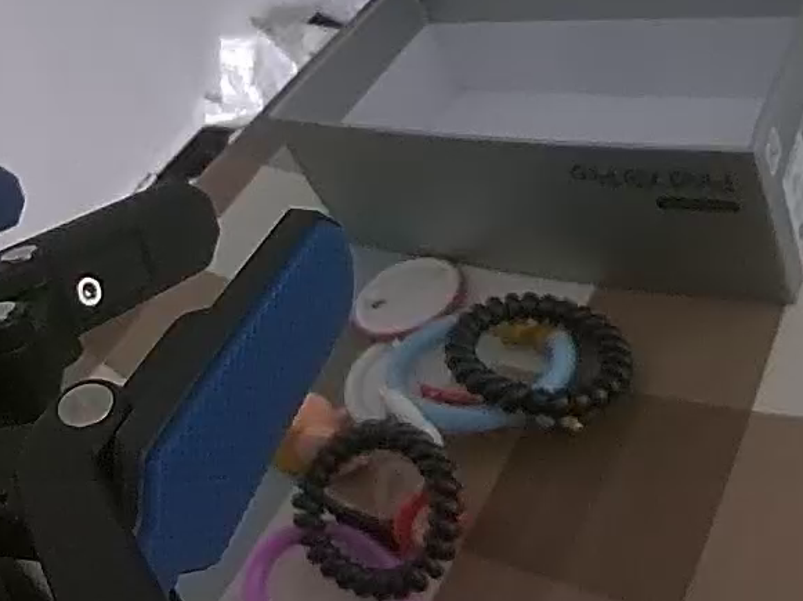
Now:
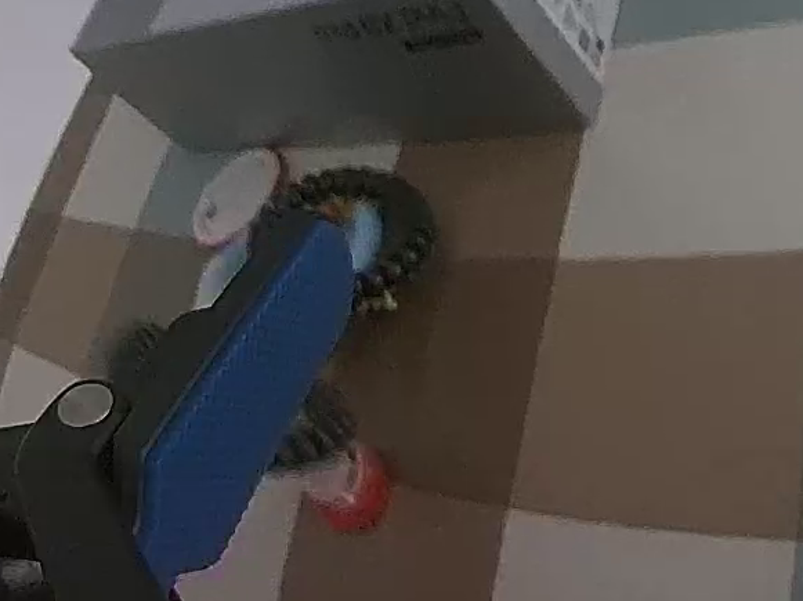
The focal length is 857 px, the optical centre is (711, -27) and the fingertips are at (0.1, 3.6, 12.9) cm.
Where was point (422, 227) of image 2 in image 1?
[621, 364]
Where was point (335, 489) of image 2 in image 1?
[488, 582]
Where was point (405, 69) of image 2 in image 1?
[637, 221]
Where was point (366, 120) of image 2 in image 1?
[566, 256]
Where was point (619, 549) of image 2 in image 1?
out of view
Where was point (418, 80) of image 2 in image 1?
[640, 233]
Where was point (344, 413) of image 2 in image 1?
[503, 514]
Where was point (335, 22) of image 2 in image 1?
[597, 168]
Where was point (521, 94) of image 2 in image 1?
[741, 266]
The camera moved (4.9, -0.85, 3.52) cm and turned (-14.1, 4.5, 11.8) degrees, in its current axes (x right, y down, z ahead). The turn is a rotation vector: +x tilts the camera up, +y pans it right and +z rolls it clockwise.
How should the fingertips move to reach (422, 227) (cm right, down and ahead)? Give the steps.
Same point in image 1: (621, 364)
Lens distortion: too large to triangulate
Depth ≈ 20.6 cm
Right of the camera ≈ -7.5 cm
Down from the camera ≈ 6.6 cm
Offset = (right, down, depth) - fingertips = (-7.5, 6.6, 20.6) - (0.1, 3.6, 12.9) = (-7.6, 3.0, 7.7) cm
Between the fingers? no
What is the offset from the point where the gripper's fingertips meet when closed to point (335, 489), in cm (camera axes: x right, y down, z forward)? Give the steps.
Same point in image 1: (488, 582)
Lens distortion: too large to triangulate
Depth ≈ 15.6 cm
Right of the camera ≈ -8.6 cm
Down from the camera ≈ 11.8 cm
Offset = (right, down, depth) - fingertips = (-8.6, 11.8, 15.6) - (0.1, 3.6, 12.9) = (-8.7, 8.2, 2.7) cm
Between the fingers? no
